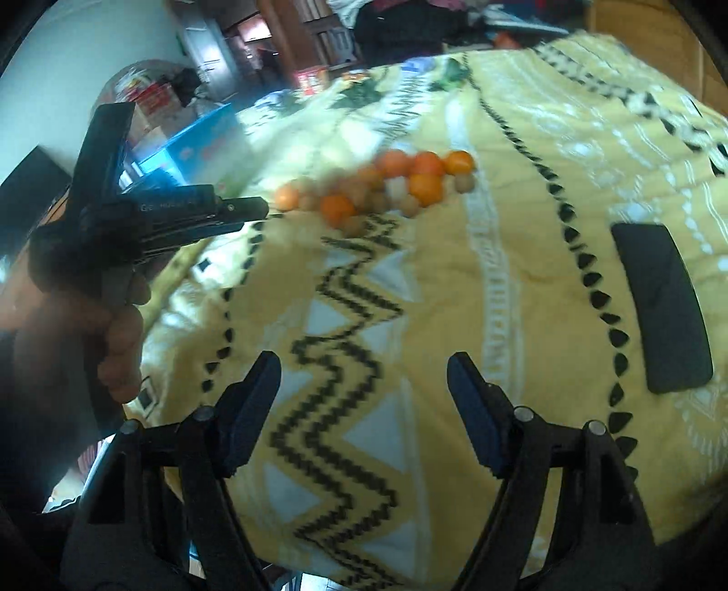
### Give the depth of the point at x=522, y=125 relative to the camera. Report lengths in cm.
Estimated at 32.0 centimetres.

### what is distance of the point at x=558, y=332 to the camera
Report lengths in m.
Maybe 0.141 metres.

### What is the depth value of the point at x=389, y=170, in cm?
Depth: 27.9 centimetres.

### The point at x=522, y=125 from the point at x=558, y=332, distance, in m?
The distance is about 0.353 metres.

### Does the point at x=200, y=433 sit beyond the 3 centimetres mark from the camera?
Yep.

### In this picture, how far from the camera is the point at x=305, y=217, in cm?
31.4 centimetres from the camera.

